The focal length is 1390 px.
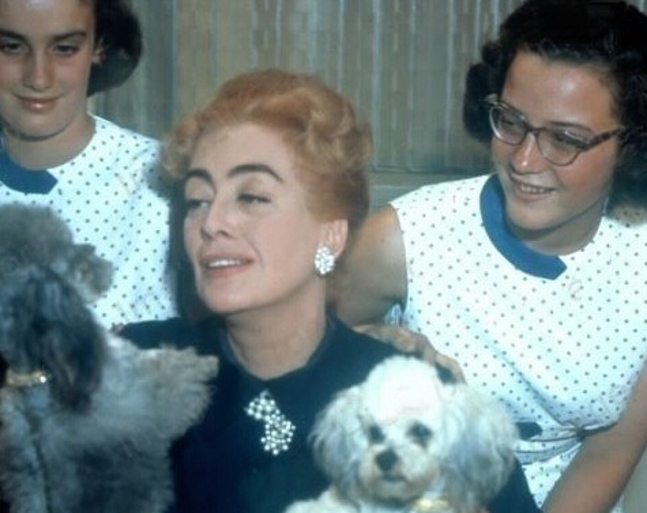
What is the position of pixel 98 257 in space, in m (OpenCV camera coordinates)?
(-0.18, 0.00, 1.13)

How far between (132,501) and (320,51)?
83cm

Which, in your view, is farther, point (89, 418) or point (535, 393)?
point (535, 393)

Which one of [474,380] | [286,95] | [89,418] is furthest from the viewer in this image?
[474,380]

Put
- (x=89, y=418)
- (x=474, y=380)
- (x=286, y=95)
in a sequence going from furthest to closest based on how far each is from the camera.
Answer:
(x=474, y=380)
(x=286, y=95)
(x=89, y=418)

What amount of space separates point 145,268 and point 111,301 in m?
0.05

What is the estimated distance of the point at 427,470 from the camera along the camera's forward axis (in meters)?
1.18

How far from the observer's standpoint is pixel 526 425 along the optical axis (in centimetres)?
174

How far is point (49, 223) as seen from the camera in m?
1.11

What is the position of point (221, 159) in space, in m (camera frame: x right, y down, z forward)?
(-0.10, -0.09, 1.33)

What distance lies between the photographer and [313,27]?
70.2 inches

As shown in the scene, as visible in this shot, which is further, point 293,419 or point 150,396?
point 293,419

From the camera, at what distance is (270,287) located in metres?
1.35

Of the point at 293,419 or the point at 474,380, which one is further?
the point at 474,380

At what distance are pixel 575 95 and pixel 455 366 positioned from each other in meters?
0.35

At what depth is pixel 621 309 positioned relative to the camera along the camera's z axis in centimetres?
176

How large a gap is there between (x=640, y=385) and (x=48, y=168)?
2.67 feet

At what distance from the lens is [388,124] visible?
73.3 inches

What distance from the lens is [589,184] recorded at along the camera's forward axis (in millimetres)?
1643

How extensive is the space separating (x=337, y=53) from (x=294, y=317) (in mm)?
511

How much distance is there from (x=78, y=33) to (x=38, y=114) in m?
0.10

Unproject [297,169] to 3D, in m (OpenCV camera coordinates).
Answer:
(-0.03, -0.08, 1.34)

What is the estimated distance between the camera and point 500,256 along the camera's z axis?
5.63 feet
